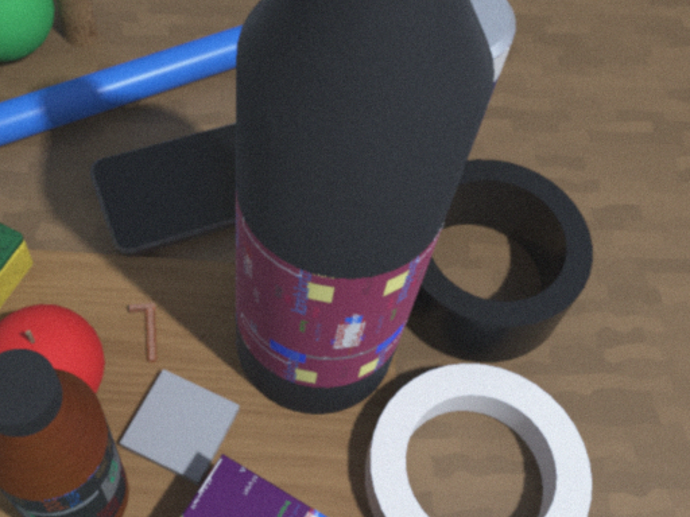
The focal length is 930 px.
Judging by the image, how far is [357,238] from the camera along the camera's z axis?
13.17 inches

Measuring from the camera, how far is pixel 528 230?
546 millimetres

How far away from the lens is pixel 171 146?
0.561 meters

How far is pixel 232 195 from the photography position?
548mm

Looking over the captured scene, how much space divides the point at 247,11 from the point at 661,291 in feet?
1.066

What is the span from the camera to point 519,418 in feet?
1.607

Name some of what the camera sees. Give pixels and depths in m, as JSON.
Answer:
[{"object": "bottle", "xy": [352, 135], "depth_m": 0.289}, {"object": "tile", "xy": [179, 427], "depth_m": 0.477}]

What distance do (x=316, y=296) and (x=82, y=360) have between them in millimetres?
140

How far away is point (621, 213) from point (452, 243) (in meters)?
0.110

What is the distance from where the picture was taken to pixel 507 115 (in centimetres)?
61.2

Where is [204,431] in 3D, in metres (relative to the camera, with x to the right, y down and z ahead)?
(-0.073, 0.090, 0.477)

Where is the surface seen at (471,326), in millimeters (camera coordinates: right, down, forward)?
(65, 35, 486)

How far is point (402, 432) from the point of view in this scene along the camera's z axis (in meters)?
0.471

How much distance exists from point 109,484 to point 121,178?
0.204 metres

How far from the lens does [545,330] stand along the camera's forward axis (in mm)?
502
